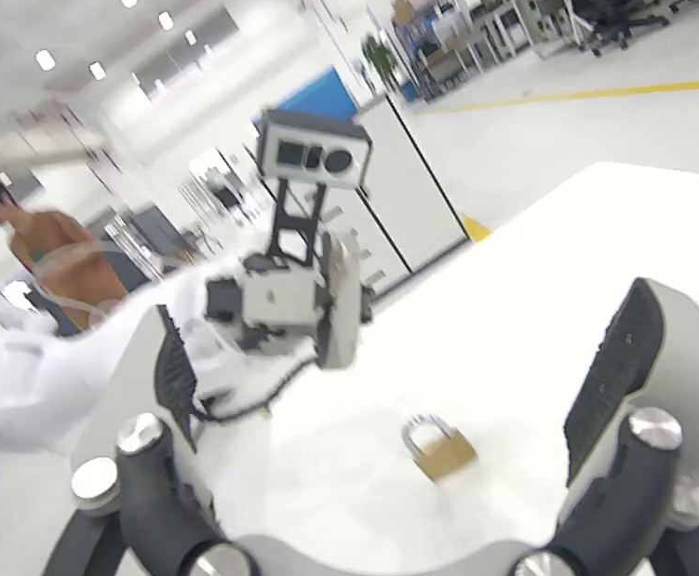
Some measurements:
Let me check the distance from point (200, 20) to the brass padlock @ (441, 451). Report lengths in inches. Roughly is fine. Answer: 262
What's the camera's distance to point (490, 462) (inches)? Roughly is fine. Answer: 13
The brass padlock @ (441, 451) vs point (200, 20): is the first one nearer the camera? Yes or no? Answer: yes
Report the depth value at point (476, 222). Report lengths in inches. Roughly is fine. Answer: 99
Now find how far point (356, 462) is from point (259, 40). Report lengths in inches. Roughly is fine. Answer: 253
is the camera less than 10 inches away from point (356, 462)
Yes or no? Answer: no
